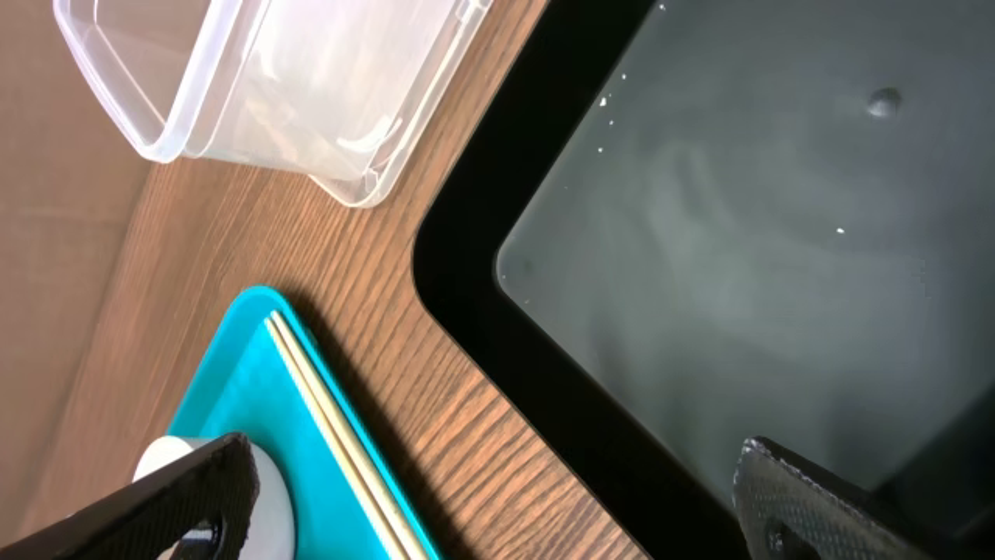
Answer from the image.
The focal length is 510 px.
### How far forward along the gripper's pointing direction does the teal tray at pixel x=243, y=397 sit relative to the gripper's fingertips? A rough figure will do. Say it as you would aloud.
one hundred ninety-eight millimetres

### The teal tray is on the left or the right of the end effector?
left

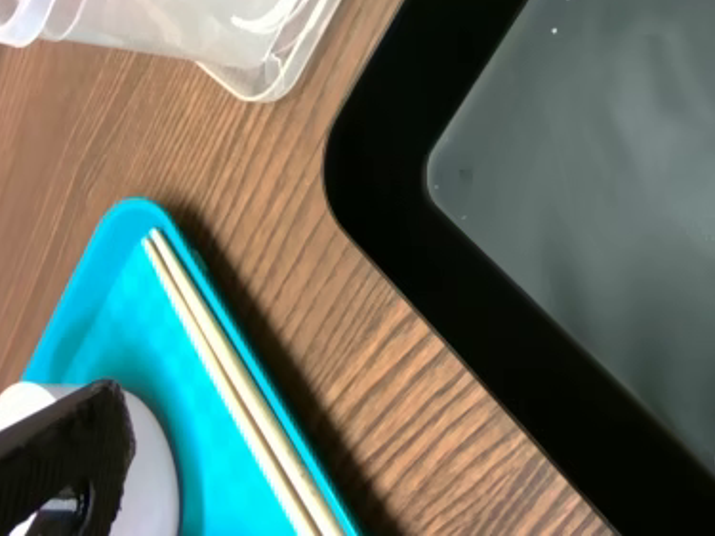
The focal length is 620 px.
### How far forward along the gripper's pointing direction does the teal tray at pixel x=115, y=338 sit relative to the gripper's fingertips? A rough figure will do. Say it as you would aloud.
one hundred ninety-seven millimetres

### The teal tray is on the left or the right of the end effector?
left

